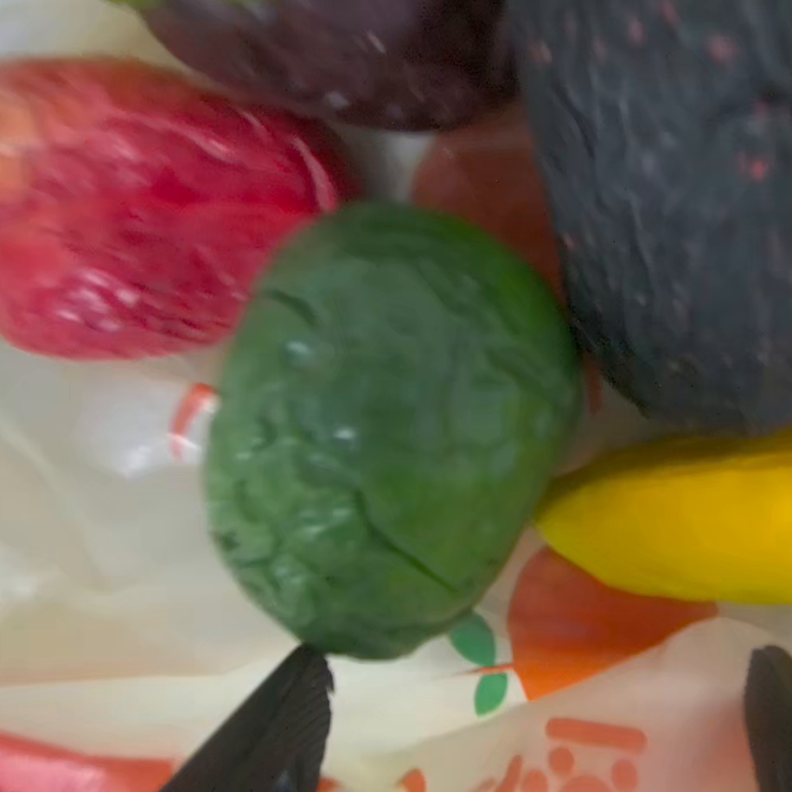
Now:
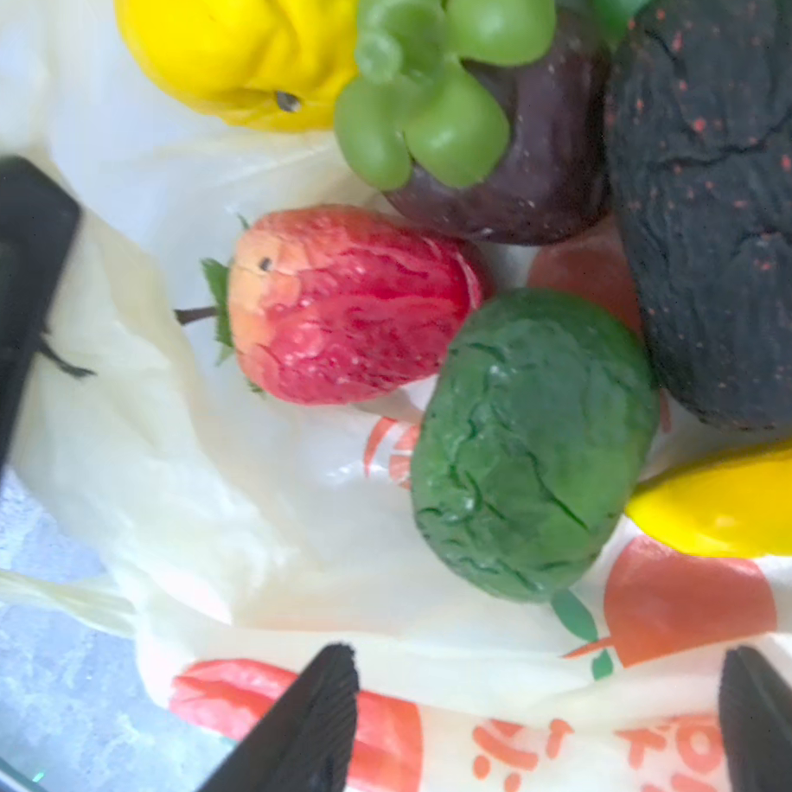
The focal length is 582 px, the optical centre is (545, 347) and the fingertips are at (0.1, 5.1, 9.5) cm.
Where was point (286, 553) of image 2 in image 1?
[34, 580]
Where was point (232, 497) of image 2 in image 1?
out of view
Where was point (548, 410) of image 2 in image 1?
[382, 416]
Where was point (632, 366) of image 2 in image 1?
[534, 339]
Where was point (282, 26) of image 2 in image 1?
out of view
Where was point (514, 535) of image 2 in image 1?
[335, 591]
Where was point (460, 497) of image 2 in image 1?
[252, 531]
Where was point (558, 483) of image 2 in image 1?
[397, 527]
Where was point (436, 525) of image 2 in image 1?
[229, 559]
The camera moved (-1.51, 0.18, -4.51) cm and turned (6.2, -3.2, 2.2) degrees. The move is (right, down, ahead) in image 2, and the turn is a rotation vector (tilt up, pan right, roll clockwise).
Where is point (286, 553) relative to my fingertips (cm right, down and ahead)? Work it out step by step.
Same point in image 1: (34, 580)
Lens distortion: small
Without the rotation = (34, 580) rotated by (-6.2, 3.2, -2.2) degrees = (75, 663)
Disparity in x = 75 − 286 = -211 px
Pixels from centre = 75 − 545 = -470 px
Depth = (focal length × move right − pixels from centre × move ahead) ÷ disparity = (582 × (-1.51) − (-470) × (-4.51)) ÷ (-211) = (-878.82 − 2119.7) ÷ (-211) = -2998.52 ÷ (-211) = 14.2 cm
Right of the camera ≈ -6.3 cm
Down from the camera ≈ 4.7 cm
Offset = (right, down, depth) − fingertips = (-6.3, 4.7, 14.2) − (0.1, 5.1, 9.5) = (-6.4, -0.4, 4.7) cm
Between the fingers? no
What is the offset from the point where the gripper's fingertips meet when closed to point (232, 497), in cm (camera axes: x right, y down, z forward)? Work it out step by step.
Same point in image 1: out of view, so can't triangulate
Estimated depth ≈ 13.7 cm
Right of the camera ≈ -7.4 cm
Down from the camera ≈ 3.3 cm
Offset = (right, down, depth) − fingertips = (-7.4, 3.3, 13.7) − (0.1, 5.1, 9.5) = (-7.5, -1.8, 4.2) cm
Between the fingers? no
